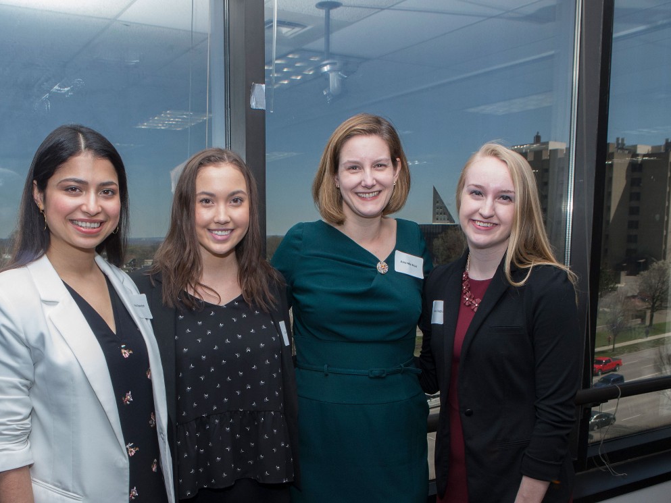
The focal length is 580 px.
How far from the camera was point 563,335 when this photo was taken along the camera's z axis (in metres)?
1.50

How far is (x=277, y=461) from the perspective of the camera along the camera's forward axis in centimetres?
158

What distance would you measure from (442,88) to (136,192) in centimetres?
150

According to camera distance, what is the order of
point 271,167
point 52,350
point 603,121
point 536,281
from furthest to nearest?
point 603,121 → point 271,167 → point 536,281 → point 52,350

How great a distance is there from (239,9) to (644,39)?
2.24 meters

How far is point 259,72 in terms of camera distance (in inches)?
82.0

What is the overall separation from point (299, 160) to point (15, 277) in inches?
50.7

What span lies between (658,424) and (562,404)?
2414 mm

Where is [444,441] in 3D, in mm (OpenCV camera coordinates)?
(323, 559, 1683)

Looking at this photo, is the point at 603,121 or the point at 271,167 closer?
the point at 271,167

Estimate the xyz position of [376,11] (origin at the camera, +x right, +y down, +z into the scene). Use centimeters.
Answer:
(18, -103, 247)

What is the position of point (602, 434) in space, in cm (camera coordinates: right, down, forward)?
(148, 102, 315)

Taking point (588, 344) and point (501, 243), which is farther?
point (588, 344)

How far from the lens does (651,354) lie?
10.8 feet

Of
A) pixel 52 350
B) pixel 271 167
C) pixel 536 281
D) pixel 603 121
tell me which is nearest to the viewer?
pixel 52 350

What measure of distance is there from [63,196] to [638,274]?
303 cm

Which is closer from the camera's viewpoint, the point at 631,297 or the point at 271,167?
the point at 271,167

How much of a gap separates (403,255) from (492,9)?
159 cm

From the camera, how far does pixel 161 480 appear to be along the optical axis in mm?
1424

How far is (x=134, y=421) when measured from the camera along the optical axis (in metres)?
1.35

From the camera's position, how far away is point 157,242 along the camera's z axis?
208cm

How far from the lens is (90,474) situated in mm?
1260

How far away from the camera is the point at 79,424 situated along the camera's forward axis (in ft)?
4.09
